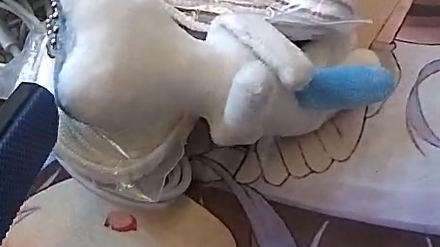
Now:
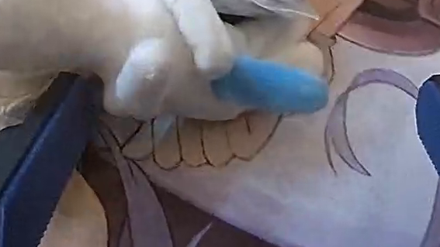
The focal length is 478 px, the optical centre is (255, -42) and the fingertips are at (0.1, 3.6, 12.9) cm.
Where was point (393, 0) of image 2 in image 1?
out of view
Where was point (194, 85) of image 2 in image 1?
[285, 101]
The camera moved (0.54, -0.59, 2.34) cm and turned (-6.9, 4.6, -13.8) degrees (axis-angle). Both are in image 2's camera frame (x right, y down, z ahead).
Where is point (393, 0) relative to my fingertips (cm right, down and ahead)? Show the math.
Same point in image 1: out of view, so can't triangulate
Depth: about 18.1 cm
Right of the camera: about 5.4 cm
Down from the camera: about 1.7 cm
Offset = (right, down, depth) - fingertips = (5.4, 1.7, 18.1) - (0.1, 3.6, 12.9) = (5.3, -1.9, 5.2) cm
Between the fingers? no
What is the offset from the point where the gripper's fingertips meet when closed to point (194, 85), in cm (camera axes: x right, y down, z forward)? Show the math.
Same point in image 1: (285, 101)
Lens distortion: small
With the camera's turn undone = (285, 101) rotated by (6.9, -4.6, 13.8) degrees = (219, 39)
Disparity in y = 39 - 85 = -46 px
Pixels from centre = 39 - (-42) = 81 px
Depth = (focal length * move down - pixels from centre * move ahead) / disparity = (478 * (-0.59) - 81 * 2.34) / (-46) = (-282.02 - 189.54) / (-46) = -471.56 / (-46) = 10.3 cm
Right of the camera = (x - centre x) * depth / focal length = (194 - 255) * 10.3 / 478 = -1.3 cm
Down from the camera = (y - centre y) * depth / focal length = (85 - (-42)) * 10.3 / 478 = 2.7 cm
Offset = (right, down, depth) - fingertips = (-1.3, 2.7, 10.3) - (0.1, 3.6, 12.9) = (-1.4, -0.9, -2.6) cm
Between the fingers? maybe
